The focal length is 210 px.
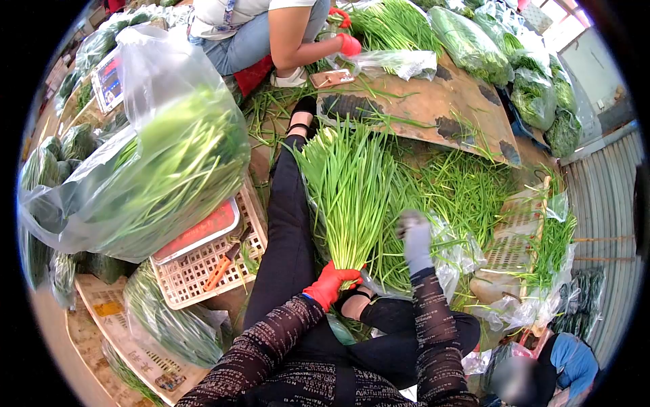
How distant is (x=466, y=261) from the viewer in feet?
2.333

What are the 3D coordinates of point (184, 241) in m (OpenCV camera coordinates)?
(-0.345, 0.078, 0.393)

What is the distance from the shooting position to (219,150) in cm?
28.6

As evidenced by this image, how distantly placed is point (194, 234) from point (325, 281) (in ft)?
1.049

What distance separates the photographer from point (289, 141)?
0.626 metres

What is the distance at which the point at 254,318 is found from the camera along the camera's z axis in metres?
0.395

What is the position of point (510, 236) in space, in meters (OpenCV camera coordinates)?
(0.771, 0.120, 0.640)

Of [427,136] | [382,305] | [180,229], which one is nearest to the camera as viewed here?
[180,229]

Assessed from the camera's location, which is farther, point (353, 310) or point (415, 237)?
point (353, 310)

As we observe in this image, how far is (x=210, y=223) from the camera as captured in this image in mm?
410

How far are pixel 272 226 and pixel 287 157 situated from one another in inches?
8.15

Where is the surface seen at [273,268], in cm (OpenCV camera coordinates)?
(-13.4, 13.9, 45.4)

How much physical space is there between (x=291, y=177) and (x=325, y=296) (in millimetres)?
330

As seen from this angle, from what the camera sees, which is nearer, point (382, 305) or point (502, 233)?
point (382, 305)

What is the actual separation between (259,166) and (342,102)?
15.07 inches

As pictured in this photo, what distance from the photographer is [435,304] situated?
0.327 m

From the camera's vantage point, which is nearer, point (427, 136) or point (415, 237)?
point (415, 237)

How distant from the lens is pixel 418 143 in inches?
32.46

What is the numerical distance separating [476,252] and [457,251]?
0.494 ft

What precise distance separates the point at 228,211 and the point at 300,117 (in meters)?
0.407

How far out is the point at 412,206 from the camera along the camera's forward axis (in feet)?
2.257

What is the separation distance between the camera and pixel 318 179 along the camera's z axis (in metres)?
0.589

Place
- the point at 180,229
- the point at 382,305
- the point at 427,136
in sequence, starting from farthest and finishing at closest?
1. the point at 427,136
2. the point at 382,305
3. the point at 180,229
